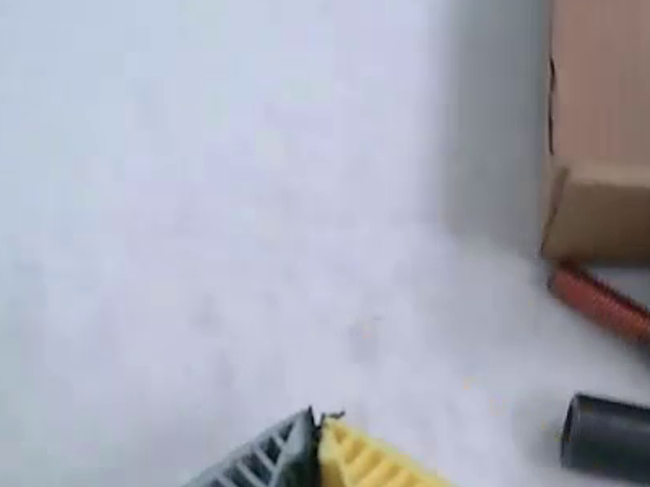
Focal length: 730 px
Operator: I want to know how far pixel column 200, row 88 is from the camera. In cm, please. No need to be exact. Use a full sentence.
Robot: From the viewpoint of this photo, pixel column 200, row 88 is 24 cm away.
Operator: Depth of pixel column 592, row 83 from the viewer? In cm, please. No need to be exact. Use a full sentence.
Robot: From the lens, pixel column 592, row 83 is about 21 cm away.
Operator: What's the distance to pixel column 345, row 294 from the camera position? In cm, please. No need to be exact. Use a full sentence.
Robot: The distance from the camera to pixel column 345, row 294 is 19 cm.
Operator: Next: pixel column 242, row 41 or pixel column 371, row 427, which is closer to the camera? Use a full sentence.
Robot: Of pixel column 242, row 41 and pixel column 371, row 427, the lower depth value goes to pixel column 371, row 427.
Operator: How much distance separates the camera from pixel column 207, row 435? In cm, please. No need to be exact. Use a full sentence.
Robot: From the lens, pixel column 207, row 435 is about 18 cm away.
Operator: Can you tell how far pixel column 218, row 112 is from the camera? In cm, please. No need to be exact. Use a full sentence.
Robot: Pixel column 218, row 112 lies at roughly 23 cm from the camera.
